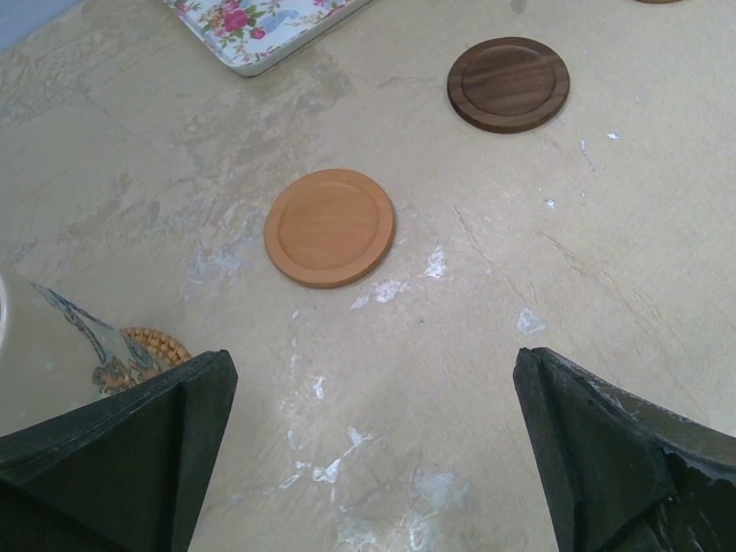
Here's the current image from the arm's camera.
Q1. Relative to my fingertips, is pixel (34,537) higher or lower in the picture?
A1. lower

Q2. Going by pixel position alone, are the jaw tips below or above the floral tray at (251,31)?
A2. below

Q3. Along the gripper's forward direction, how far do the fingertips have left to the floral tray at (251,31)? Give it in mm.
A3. approximately 366 millimeters

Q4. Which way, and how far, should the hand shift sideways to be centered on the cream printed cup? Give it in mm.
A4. 132 millimeters left

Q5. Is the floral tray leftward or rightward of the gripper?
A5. left

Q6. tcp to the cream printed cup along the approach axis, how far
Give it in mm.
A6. approximately 17 millimeters

